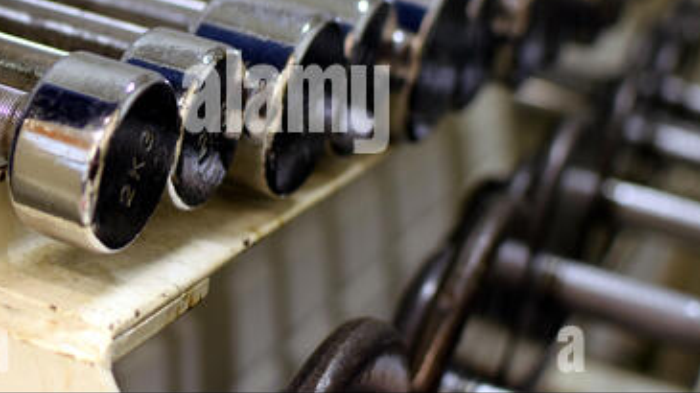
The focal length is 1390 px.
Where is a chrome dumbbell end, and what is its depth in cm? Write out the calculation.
Position in the image: (93, 152)
Edge pixels: (68, 240), (119, 64)
Apparent size = √((119 − 68)² + (240 − 64)²) = 183 px
Real size ≈ 6.0 cm
Distance from the camera = focal length × real size / apparent size = 1390 × 6.0 / 183 = 45.6 cm
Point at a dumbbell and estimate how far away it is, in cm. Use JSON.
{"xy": [413, 16], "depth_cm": 58.9}
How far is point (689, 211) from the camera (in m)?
0.767
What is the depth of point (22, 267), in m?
0.486
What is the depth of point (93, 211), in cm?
44.9
